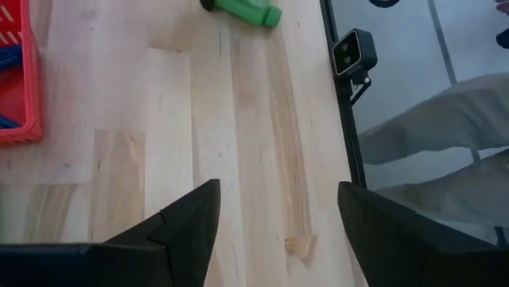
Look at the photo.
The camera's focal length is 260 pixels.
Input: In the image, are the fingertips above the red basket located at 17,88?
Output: No.
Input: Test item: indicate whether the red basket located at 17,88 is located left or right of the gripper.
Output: Left, that's it.
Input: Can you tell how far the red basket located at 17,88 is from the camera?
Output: I'd say 21.8 centimetres.
